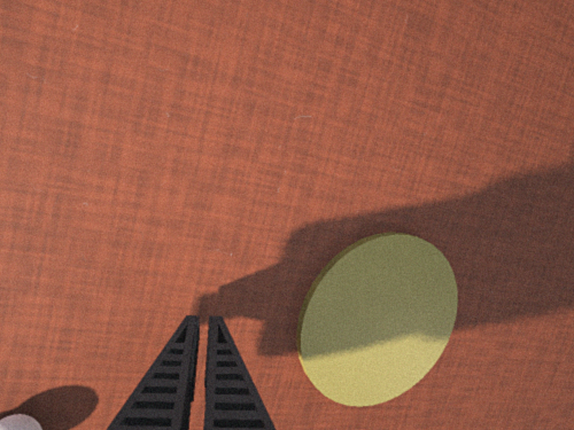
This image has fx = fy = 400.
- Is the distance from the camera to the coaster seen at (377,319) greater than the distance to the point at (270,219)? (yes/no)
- yes
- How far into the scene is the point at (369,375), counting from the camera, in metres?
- About 0.207 metres.
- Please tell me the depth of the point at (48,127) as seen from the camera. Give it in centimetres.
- Looks like 12.2 centimetres.
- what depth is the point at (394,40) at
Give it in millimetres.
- 173 millimetres, roughly.
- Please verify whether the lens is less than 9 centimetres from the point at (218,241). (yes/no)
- no
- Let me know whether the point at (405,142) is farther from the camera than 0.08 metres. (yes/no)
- yes
